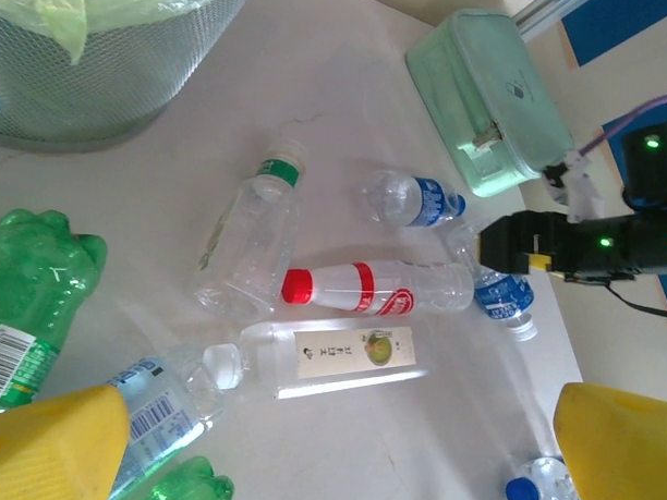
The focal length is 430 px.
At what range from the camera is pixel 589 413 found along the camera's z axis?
0.269ft

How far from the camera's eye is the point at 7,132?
0.874ft

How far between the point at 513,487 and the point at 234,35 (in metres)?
0.57

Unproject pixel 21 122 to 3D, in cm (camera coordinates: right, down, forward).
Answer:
(-18.9, -7.7, 25.6)

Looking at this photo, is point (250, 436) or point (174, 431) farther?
point (250, 436)

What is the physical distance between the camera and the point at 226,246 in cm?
31.4

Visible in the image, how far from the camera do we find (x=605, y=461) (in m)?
0.08

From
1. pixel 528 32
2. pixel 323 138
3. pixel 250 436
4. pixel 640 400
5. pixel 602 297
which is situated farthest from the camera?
pixel 528 32

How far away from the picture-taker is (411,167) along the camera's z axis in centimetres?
55.6

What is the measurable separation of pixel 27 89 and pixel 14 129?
55mm

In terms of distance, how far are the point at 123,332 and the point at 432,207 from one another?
322 mm

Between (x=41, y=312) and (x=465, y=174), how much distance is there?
542 millimetres

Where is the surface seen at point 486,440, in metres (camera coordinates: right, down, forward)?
(0.175, 0.218, 0.489)

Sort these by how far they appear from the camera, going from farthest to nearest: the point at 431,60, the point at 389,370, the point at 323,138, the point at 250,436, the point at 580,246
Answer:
the point at 431,60, the point at 323,138, the point at 580,246, the point at 389,370, the point at 250,436

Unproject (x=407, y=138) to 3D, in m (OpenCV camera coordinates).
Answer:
(0.098, -0.148, 0.568)

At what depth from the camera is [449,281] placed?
1.438 ft

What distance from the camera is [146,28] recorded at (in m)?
0.19

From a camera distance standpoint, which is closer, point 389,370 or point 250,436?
point 250,436

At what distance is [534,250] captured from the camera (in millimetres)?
423

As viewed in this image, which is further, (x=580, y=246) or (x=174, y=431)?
(x=580, y=246)

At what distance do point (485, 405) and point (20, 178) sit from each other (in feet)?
1.66

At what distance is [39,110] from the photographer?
0.24m

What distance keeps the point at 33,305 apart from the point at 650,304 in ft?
2.57
